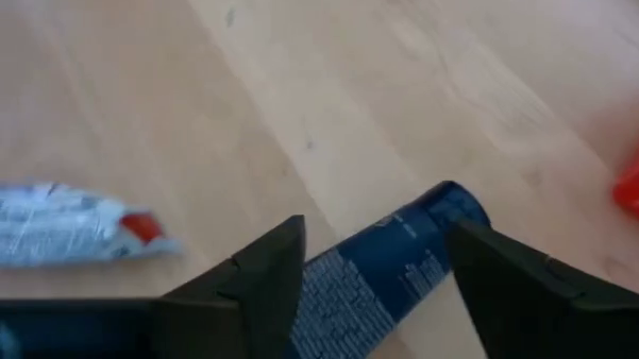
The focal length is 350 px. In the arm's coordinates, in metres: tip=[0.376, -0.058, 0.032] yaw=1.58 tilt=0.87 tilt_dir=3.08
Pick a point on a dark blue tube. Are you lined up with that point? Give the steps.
Dark blue tube: at (388, 269)
Going straight down, the gripper lands at: (370, 243)
Gap right in the picture ≈ 0.005 m
Gap up in the picture ≈ -0.009 m
Picture right, in the arm's axes = (cos(yaw), sin(yaw)) = (cos(1.58), sin(1.58)) = (-0.009, 1.000)
Picture up, in the arm's axes = (-sin(yaw), cos(yaw)) = (-1.000, -0.009)
Move = gap right × picture right + gap up × picture up = 0.005 × (-0.009, 1.000) + (-0.009) × (-1.000, -0.009) = (0.009, 0.005) m
Target = tip + move = (0.376, -0.058) + (0.009, 0.005) = (0.385, -0.053) m
Length of the move = √(0.009² + 0.005²) = 0.010 m
Lined up (within 0.02 m)? 0.010 < 0.02, so yes
